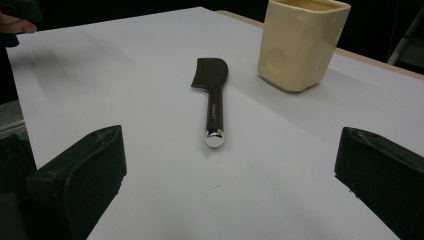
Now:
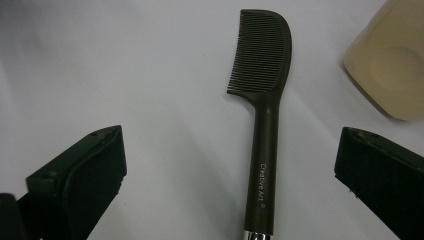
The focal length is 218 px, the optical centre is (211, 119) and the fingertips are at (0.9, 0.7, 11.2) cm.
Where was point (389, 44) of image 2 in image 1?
[269, 50]
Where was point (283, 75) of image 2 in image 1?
[224, 76]
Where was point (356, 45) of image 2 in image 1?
[259, 59]
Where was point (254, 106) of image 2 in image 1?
[208, 92]
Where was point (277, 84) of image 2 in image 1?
[221, 79]
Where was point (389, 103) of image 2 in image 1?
[284, 82]
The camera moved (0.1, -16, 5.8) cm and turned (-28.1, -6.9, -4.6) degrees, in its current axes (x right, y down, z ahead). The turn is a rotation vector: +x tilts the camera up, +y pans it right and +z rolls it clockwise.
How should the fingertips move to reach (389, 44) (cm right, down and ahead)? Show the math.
Same point in image 1: (269, 50)
Lens distortion: small
Without the rotation = (269, 50) rotated by (28.1, 6.9, 4.6) degrees = (340, -104)
Parallax in y = -104 - 44 = -148 px
Pixels from centre = -104 - 119 = -223 px
Depth = (focal length * move down - pixels from centre * move ahead) / parallax = (218 * (-16) - (-223) * 5.8) / (-148) = (-3488 - (-1293.4)) / (-148) = -2194.6 / (-148) = 14.8 cm
Right of the camera: about 12.2 cm
Down from the camera: about -5.2 cm
Offset = (right, down, depth) - fingertips = (12.2, -5.2, 14.8) - (0.9, 0.7, 11.2) = (11.3, -5.9, 3.6) cm
Would the fingertips close on that exact spot? no
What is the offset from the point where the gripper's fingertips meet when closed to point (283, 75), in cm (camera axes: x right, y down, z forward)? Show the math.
Same point in image 1: (224, 76)
Lens distortion: small
Without the rotation = (224, 76) rotated by (28.1, 6.9, 4.6) degrees = (268, -58)
Parallax in y = -58 - 75 = -133 px
Pixels from centre = -58 - 119 = -177 px
Depth = (focal length * move down - pixels from centre * move ahead) / parallax = (218 * (-16) - (-177) * 5.8) / (-133) = (-3488 - (-1026.6)) / (-133) = -2461.4 / (-133) = 18.5 cm
Right of the camera = (x - centre x) * depth / focal length = (283 - 211) * 18.5 / 218 = 6.1 cm
Down from the camera = (y - centre y) * depth / focal length = (75 - 119) * 18.5 / 218 = -3.7 cm
Offset = (right, down, depth) - fingertips = (6.1, -3.7, 18.5) - (0.9, 0.7, 11.2) = (5.2, -4.4, 7.3) cm
Would the fingertips close on that exact spot? no
